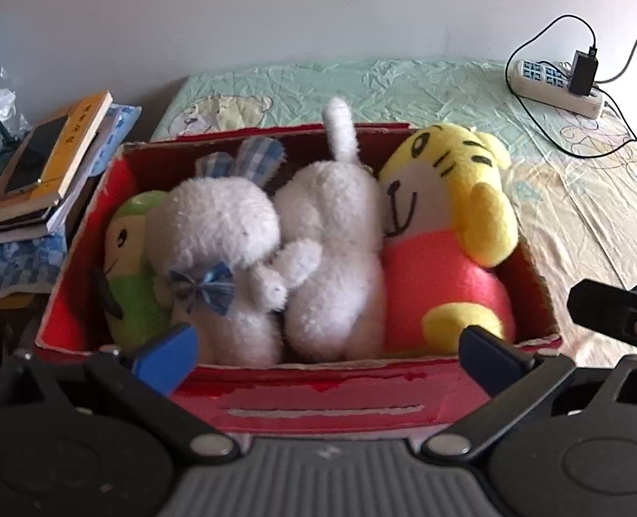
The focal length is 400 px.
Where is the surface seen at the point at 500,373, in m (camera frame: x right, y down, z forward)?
(0.050, 0.033, 0.102)

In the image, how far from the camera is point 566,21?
556 mm

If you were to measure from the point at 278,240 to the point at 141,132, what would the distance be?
2.219 feet

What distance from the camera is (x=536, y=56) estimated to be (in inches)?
24.47

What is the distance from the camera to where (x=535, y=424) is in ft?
0.206

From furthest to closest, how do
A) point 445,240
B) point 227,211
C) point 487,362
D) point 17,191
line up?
1. point 17,191
2. point 445,240
3. point 227,211
4. point 487,362

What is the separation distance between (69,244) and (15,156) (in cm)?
24.5

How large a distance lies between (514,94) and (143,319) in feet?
2.031

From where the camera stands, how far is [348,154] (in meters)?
0.249

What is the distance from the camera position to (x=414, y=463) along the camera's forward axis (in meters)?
0.058

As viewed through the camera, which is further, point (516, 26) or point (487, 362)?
point (516, 26)

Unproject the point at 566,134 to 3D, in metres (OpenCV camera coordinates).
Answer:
(0.370, -0.180, 0.499)

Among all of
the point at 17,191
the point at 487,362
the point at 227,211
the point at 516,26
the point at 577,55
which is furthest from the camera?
the point at 516,26

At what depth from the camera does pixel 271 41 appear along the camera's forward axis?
2.038ft

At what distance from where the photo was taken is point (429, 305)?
21.3 centimetres

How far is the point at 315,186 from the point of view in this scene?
229mm

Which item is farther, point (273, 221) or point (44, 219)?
point (44, 219)

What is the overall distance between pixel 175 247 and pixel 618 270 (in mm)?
421

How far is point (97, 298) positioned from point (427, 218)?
0.225m

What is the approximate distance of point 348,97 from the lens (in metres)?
0.571

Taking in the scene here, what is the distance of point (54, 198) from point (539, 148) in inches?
25.34

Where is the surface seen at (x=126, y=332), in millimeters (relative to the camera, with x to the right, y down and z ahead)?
(-118, 47, 225)

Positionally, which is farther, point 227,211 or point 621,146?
point 621,146
